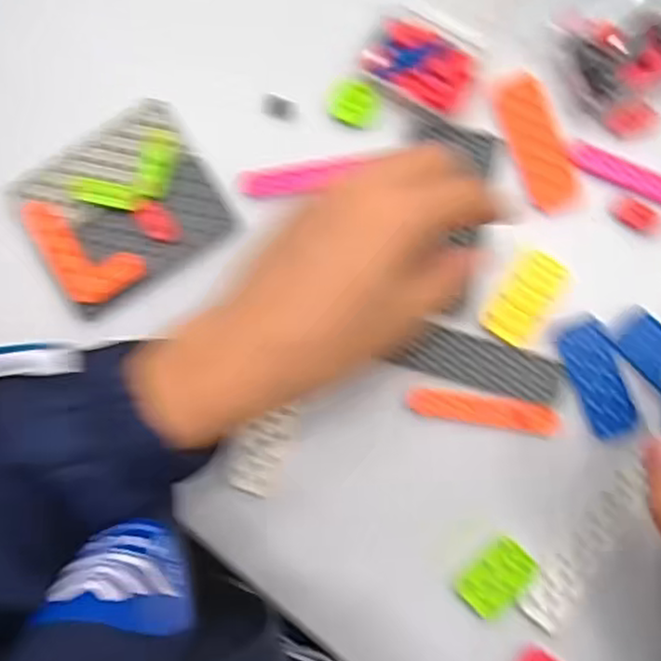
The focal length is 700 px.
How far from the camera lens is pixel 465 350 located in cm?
36.2

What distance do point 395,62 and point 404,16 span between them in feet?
0.080

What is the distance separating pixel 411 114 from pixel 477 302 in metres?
0.109

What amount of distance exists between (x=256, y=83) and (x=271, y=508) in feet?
0.886

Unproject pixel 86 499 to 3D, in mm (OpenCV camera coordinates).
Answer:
(-91, 63, 266)

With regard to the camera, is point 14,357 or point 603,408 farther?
point 603,408

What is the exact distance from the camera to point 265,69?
0.455m

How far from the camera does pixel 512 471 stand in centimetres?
35.6

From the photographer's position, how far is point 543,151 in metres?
0.377

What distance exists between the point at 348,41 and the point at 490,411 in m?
0.245

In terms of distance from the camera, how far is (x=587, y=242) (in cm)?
36.6

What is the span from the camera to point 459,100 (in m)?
0.381

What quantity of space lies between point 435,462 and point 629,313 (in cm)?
12.6

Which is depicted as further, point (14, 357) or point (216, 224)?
point (216, 224)

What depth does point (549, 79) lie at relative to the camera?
0.382 m

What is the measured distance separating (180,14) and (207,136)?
2.98 inches

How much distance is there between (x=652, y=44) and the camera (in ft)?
1.205

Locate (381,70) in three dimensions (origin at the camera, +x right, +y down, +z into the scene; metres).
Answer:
(0.027, -0.140, 0.379)

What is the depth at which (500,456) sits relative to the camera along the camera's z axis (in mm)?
358

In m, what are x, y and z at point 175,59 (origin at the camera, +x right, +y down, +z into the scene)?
(-0.100, -0.175, 0.458)

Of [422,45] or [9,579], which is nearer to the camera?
[9,579]
